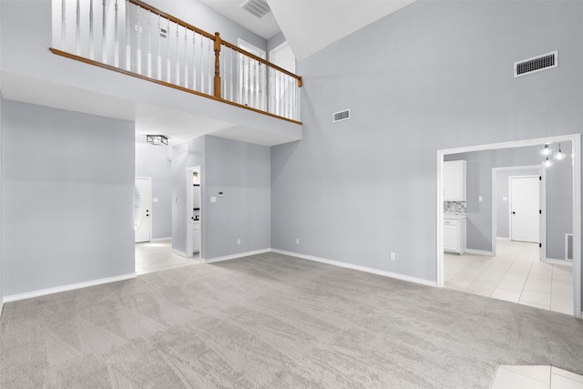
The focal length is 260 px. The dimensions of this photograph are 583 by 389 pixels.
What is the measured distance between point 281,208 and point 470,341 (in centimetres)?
467

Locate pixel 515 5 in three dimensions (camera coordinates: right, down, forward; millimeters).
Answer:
(2928, -2481, 3406)

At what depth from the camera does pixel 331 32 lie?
5367 millimetres

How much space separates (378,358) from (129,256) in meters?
4.25

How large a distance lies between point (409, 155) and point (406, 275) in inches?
80.1

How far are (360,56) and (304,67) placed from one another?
1.50 metres

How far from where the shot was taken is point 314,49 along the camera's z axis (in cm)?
585

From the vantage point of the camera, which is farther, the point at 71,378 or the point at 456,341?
the point at 456,341

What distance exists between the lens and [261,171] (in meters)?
6.68

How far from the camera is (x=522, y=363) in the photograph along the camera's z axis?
2215 millimetres

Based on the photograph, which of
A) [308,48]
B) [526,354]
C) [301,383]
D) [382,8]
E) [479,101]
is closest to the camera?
[301,383]

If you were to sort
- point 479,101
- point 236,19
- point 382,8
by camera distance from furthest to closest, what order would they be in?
point 236,19 → point 382,8 → point 479,101

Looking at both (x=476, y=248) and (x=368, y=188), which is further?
(x=476, y=248)

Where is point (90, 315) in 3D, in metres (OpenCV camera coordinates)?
(-2.38, 1.43, 3.08)

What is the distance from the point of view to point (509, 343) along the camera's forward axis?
250 centimetres

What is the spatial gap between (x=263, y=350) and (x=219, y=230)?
373 cm

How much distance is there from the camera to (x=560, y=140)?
3.16 m

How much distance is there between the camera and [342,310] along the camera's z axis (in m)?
3.24

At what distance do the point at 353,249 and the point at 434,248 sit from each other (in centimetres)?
145

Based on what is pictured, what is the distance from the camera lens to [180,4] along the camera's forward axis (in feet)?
20.1

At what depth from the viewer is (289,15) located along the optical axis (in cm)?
554

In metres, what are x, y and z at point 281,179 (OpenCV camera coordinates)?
(-0.24, -0.37, 6.57)

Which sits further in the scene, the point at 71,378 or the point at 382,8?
the point at 382,8
